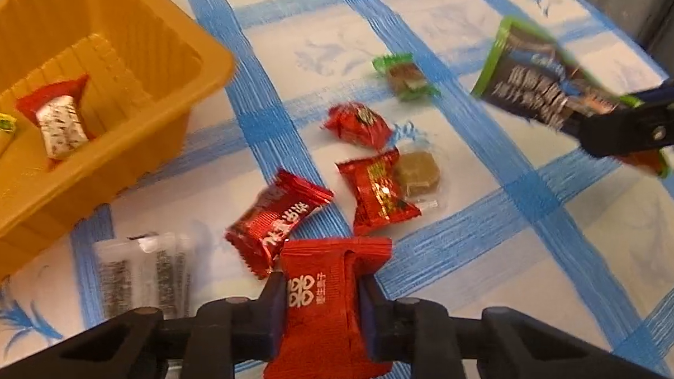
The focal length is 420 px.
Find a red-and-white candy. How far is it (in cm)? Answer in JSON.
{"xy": [61, 124], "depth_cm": 19.8}
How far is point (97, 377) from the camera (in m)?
0.060
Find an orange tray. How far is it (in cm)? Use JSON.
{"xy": [155, 12], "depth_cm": 20.3}
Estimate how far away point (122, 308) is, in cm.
15.9
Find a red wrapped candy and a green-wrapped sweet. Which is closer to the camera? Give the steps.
Red wrapped candy: at (278, 222), depth ≈ 19.2 cm
Green-wrapped sweet: at (405, 76), depth ≈ 24.8 cm
Depths: 19.2 < 24.8
Closer: red wrapped candy
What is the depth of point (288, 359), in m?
0.134
